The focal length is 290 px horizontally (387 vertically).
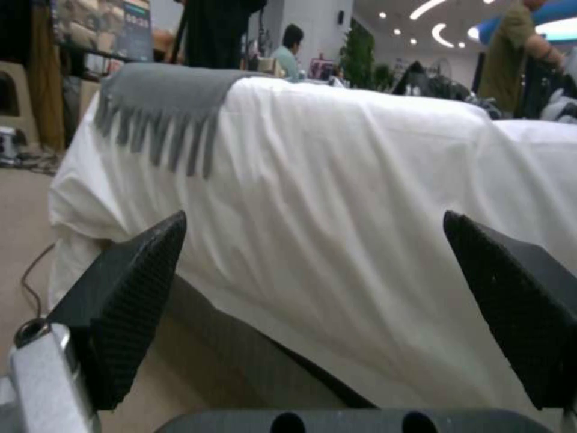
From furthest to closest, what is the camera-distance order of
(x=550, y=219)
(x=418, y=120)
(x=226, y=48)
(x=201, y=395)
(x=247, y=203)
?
(x=226, y=48)
(x=201, y=395)
(x=247, y=203)
(x=418, y=120)
(x=550, y=219)

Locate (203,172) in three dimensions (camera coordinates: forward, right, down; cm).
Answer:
(49.8, -14.5, -5.5)

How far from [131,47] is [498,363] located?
6.283 ft

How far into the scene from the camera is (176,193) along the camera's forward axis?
0.550 meters

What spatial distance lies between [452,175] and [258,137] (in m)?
0.260

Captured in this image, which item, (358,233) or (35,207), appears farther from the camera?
(35,207)

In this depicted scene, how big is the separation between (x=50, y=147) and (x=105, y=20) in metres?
0.815

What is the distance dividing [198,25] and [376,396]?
3.643ft

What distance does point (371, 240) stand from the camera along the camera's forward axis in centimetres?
33.3

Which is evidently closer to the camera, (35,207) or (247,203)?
(247,203)

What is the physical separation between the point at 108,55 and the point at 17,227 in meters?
0.813

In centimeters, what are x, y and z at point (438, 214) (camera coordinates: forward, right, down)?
(29.5, 15.1, -0.1)

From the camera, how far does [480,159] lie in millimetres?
286

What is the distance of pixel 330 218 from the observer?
35.9cm

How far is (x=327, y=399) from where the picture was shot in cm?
47.8

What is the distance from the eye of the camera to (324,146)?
1.221 ft

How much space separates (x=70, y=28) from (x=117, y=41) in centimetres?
20.9

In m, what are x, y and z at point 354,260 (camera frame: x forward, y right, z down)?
(0.342, 0.076, 0.039)

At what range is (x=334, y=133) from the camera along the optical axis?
1.206 ft

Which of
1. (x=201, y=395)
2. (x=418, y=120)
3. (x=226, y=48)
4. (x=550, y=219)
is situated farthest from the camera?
(x=226, y=48)

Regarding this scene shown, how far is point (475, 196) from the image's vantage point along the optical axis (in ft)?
0.928

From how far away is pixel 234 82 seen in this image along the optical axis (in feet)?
1.628
